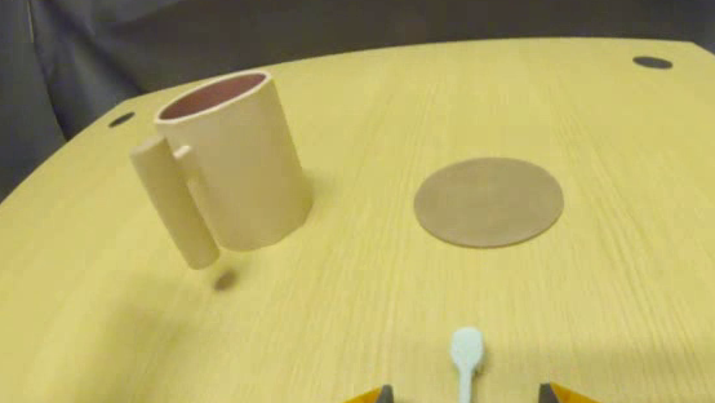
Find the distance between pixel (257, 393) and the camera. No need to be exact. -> I'd estimate 169 mm.
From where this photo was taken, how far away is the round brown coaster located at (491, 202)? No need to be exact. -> It's 250 mm away.
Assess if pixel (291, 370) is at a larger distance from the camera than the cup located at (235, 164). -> No.
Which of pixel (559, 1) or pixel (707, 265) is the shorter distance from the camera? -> Pixel (707, 265) is nearer the lens.
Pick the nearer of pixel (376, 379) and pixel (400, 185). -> Pixel (376, 379) is closer.
